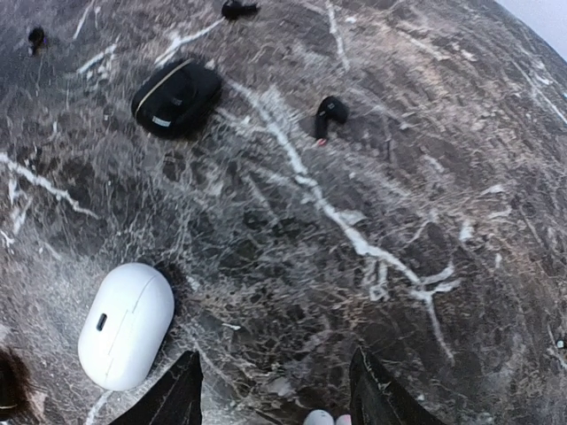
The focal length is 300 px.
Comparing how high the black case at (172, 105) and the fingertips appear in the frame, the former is higher.
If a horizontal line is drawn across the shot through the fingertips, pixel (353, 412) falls below it.
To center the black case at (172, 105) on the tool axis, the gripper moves 6 cm to the left and 7 cm up.
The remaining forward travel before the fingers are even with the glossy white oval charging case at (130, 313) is 3 cm.
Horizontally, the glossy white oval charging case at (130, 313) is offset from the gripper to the left.
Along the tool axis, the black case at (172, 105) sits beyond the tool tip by 10 cm.
